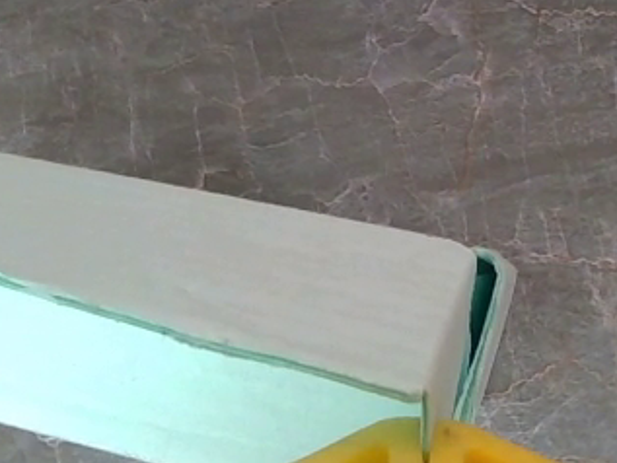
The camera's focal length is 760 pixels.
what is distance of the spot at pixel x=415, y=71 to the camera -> about 21.8 centimeters
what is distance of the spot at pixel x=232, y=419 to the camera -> about 11.5 centimeters
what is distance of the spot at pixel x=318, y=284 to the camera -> about 10.8 centimeters
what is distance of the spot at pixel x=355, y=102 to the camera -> about 22.3 centimeters
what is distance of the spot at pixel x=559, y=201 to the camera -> about 20.4 centimeters
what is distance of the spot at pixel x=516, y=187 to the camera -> about 20.8 centimeters
